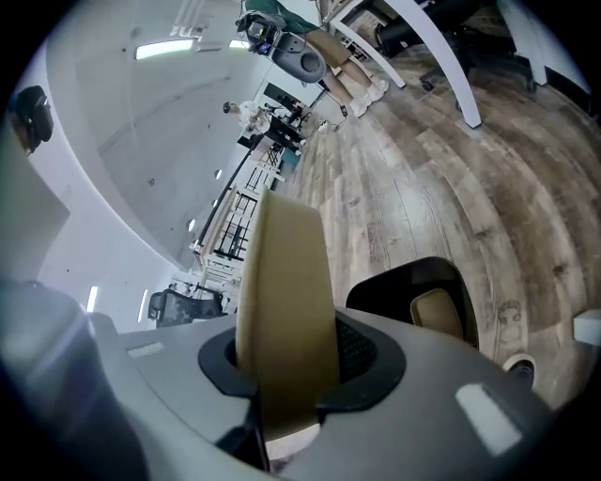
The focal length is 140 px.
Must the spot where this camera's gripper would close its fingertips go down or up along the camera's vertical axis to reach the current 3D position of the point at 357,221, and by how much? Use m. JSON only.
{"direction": "up", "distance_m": 0.142}

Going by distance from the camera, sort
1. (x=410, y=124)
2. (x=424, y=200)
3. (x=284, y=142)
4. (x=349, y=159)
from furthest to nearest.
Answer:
1. (x=284, y=142)
2. (x=349, y=159)
3. (x=410, y=124)
4. (x=424, y=200)

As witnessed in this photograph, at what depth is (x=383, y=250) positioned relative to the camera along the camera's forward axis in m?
0.52

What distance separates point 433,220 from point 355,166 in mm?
647

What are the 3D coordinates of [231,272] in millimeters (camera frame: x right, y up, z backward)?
(-1481, -715, -2757)

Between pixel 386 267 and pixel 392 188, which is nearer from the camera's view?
pixel 386 267

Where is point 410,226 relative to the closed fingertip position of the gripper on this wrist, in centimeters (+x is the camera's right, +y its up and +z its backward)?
(40.3, 9.6, -34.0)

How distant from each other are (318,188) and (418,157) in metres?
0.82

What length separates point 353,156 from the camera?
917 millimetres

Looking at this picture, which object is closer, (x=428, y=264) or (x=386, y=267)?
(x=428, y=264)

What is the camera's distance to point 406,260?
0.42 m

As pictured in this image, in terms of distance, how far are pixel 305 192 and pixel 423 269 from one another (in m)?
1.37

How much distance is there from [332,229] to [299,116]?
15.111 feet

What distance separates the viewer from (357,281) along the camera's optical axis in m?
0.57

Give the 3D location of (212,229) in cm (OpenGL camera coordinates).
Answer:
(-112.4, 11.4, -161.3)

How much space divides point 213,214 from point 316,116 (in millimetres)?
3091

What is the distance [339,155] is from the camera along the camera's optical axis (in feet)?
3.63

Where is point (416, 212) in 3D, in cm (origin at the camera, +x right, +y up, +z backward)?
(42.2, 9.6, -44.0)

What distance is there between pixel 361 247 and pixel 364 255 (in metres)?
0.04

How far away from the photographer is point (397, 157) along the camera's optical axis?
0.58 meters

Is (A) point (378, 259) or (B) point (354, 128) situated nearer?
(A) point (378, 259)

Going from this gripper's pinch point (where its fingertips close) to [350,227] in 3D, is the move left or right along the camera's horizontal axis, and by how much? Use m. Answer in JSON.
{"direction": "right", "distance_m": 0.260}

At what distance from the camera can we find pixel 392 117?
2.184ft

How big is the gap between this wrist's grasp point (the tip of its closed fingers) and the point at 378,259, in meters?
0.52

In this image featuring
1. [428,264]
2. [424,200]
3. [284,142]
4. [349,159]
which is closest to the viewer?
[428,264]

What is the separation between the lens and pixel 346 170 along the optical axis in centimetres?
94.0

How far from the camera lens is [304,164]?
185.6cm
